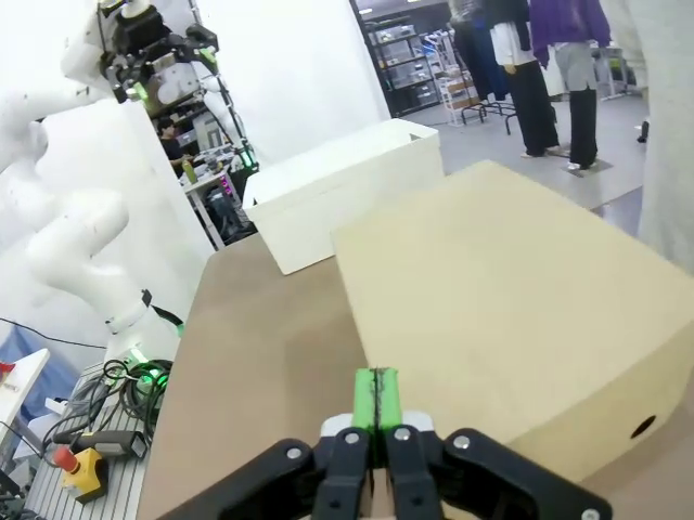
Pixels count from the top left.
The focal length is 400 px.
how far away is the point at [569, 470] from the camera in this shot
19.4 cm.

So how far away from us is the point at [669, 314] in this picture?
15.6 cm.

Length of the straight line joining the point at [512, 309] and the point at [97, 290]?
77.8 cm.

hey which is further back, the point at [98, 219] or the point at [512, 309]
The point at [98, 219].

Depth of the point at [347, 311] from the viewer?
50.5 cm.

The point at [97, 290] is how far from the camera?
71.6 cm.

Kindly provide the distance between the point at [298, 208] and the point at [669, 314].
54.2 cm.

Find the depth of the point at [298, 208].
62.6 cm.

